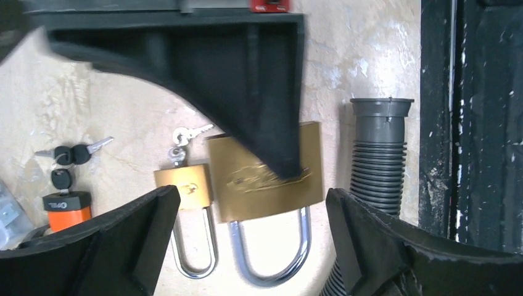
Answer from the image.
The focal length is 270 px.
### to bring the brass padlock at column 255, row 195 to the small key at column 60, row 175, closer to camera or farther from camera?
farther

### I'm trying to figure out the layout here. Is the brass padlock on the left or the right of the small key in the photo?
right

